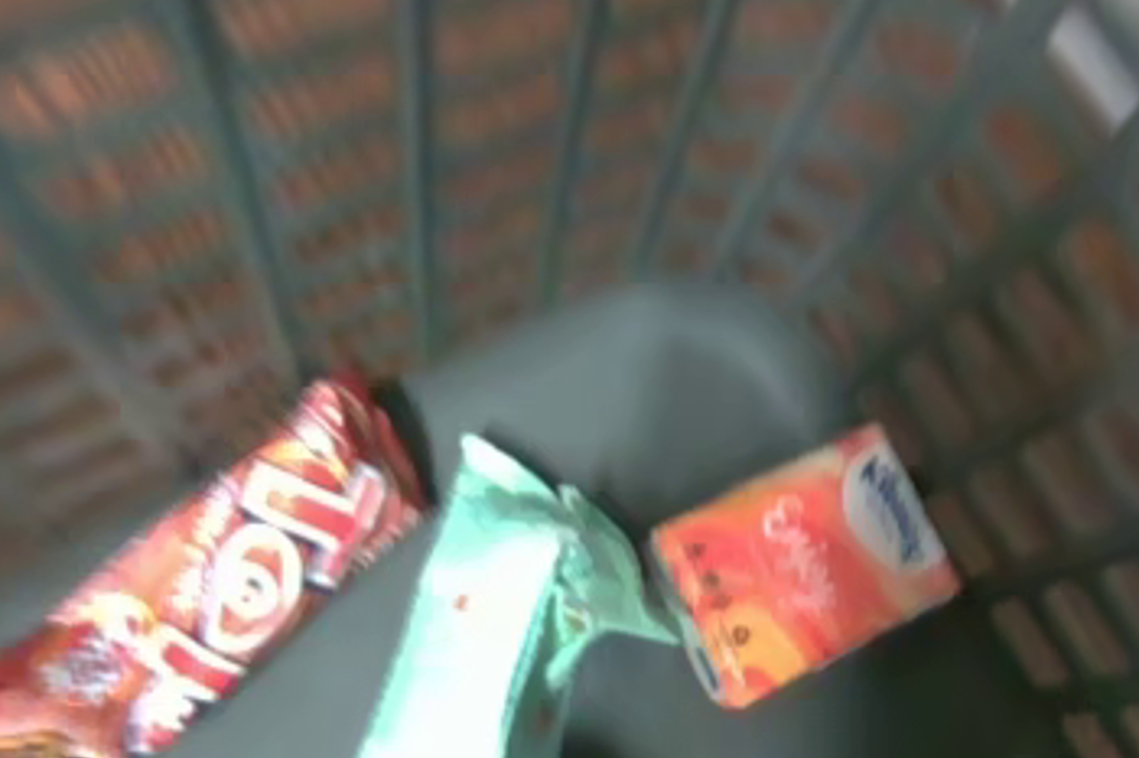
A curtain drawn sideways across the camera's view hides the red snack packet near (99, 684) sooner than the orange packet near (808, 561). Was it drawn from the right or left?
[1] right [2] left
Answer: 2
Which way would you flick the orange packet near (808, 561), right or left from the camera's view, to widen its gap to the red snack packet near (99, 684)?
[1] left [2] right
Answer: 2
